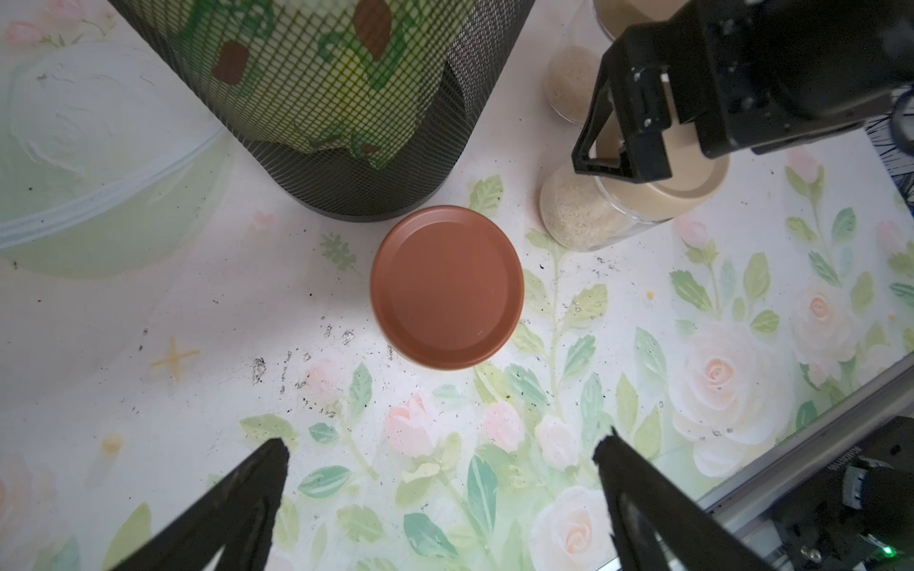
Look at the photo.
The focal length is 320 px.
<question>will need to grip the red-lidded jar, how wide is it
A: 821 mm
B: 79 mm
C: 173 mm
D: 377 mm</question>
<answer>B</answer>
<question>What's the camera's distance to the bin?
A: 224 mm
B: 450 mm
C: 56 mm
D: 112 mm</question>
<answer>A</answer>
<question>What is the distance between the bin at (320, 183) and the red-lidded jar at (447, 286), measured point to point?
A: 299 mm
B: 126 mm
C: 194 mm
D: 462 mm</question>
<answer>B</answer>
